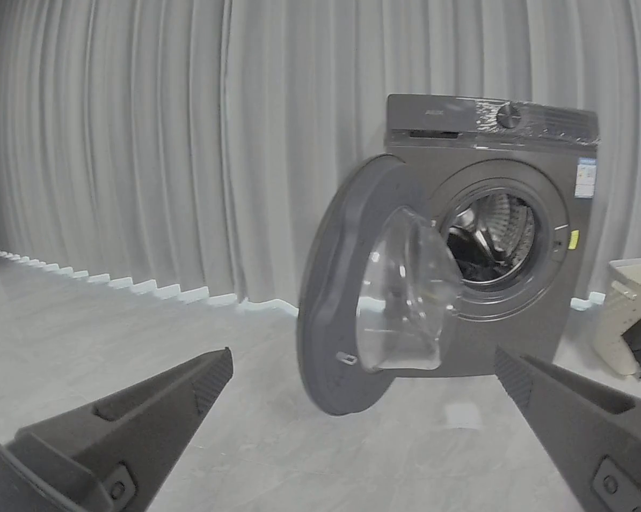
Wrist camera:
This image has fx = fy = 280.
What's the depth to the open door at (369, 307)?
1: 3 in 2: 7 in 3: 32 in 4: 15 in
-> 4
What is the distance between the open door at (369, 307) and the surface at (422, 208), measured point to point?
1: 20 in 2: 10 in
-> 2
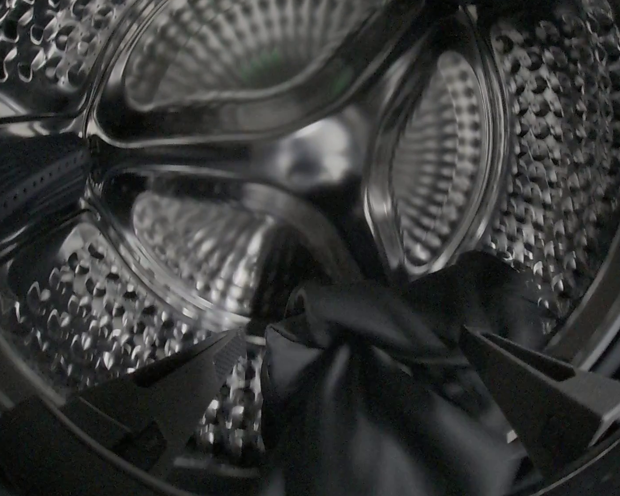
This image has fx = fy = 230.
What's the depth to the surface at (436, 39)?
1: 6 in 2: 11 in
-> 1
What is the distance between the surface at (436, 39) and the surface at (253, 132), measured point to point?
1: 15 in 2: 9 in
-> 2
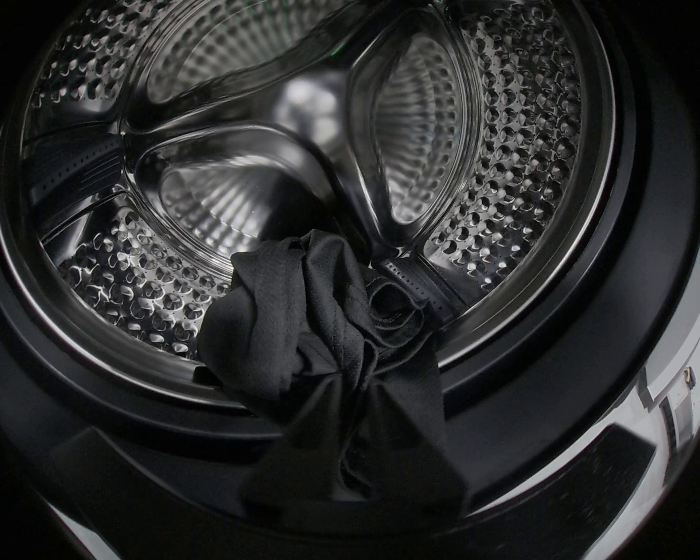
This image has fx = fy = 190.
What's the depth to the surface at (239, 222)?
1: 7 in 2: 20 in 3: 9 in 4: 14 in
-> 3
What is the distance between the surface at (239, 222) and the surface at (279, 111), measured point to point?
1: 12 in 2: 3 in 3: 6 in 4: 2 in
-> 3
